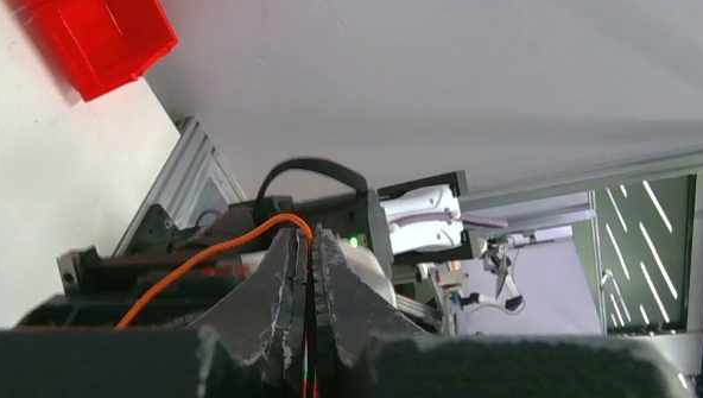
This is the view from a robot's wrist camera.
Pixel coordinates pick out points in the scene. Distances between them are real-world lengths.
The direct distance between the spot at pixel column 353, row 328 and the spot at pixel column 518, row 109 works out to 31.8 inches.
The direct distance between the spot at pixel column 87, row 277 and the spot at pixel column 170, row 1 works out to 24.8 inches.
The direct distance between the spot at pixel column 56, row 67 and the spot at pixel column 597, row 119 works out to 30.7 inches.
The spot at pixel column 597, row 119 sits 32.6 inches from the camera.
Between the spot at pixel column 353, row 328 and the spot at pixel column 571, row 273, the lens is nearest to the spot at pixel column 353, row 328.
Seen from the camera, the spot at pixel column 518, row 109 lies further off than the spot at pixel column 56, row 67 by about 9.1 inches.
